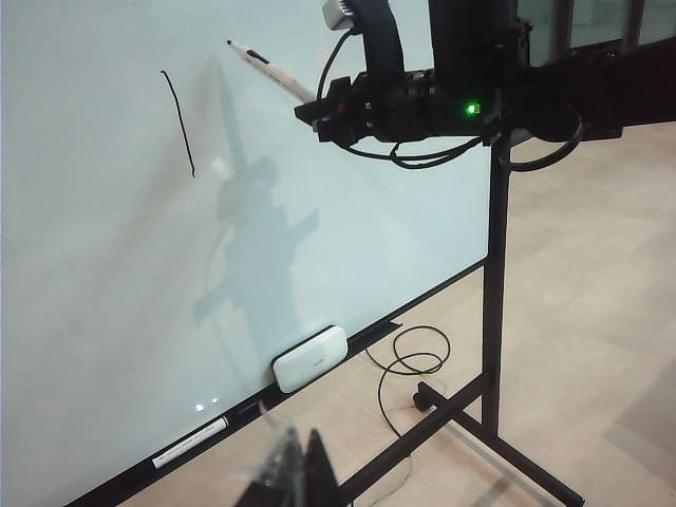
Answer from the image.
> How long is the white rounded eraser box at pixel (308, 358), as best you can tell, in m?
0.135 m
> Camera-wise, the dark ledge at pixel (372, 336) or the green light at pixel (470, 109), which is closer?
the green light
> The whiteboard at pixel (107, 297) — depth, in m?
0.554 m
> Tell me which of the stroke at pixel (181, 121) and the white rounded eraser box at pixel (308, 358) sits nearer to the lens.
the stroke
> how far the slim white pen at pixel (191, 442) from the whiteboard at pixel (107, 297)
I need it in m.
0.252 m
